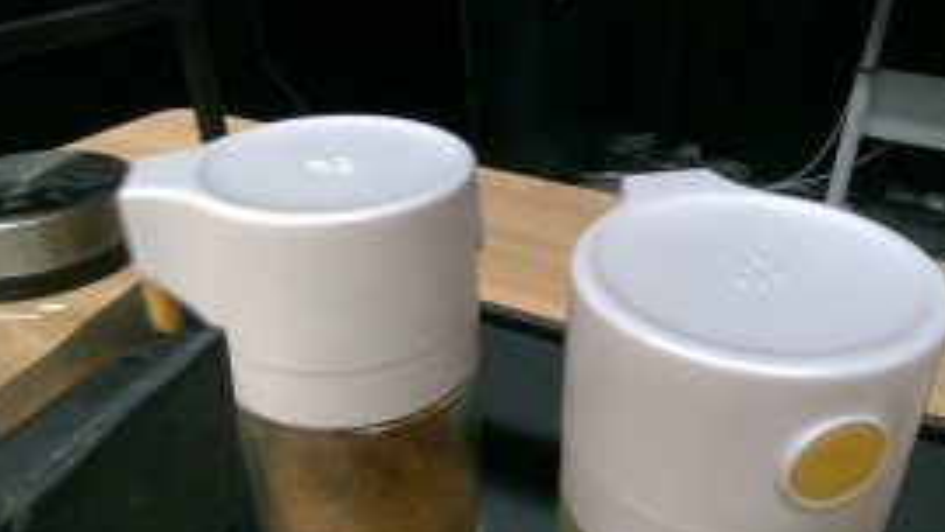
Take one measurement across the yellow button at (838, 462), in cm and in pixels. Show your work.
Actual size ~ 1.4 cm
Opposite edges: (803, 498), (872, 429)
Apparent size = sqrt((872 - 803)**2 + (498 - 429)**2) = 98 px
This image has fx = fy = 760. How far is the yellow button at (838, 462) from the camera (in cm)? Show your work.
Depth = focal length * actual size / apparent size = 760 * 1.4 / 98 = 10.9 cm
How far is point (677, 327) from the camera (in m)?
0.10
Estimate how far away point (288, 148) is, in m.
0.16
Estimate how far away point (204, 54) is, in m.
0.32
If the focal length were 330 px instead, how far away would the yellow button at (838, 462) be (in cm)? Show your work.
Depth = focal length * actual size / apparent size = 330 * 1.4 / 98 = 4.7 cm
